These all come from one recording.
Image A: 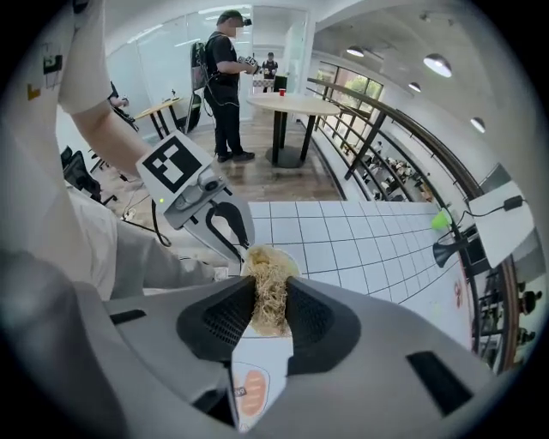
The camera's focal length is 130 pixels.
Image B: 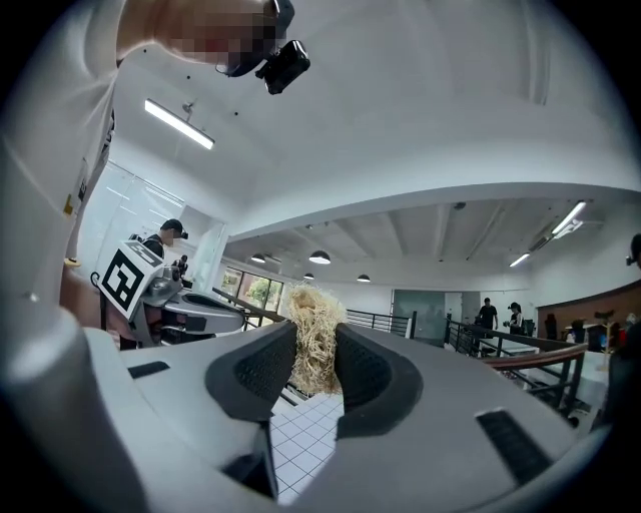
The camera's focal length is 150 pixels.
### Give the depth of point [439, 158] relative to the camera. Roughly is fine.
96 centimetres

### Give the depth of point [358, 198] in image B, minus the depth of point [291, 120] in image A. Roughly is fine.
-109 centimetres

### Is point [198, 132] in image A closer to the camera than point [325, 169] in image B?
no

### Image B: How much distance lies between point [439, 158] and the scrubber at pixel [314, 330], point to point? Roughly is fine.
158 centimetres

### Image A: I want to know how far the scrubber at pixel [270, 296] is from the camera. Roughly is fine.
10 centimetres

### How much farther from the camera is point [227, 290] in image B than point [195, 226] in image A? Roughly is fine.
466 centimetres

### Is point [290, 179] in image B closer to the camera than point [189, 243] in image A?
no

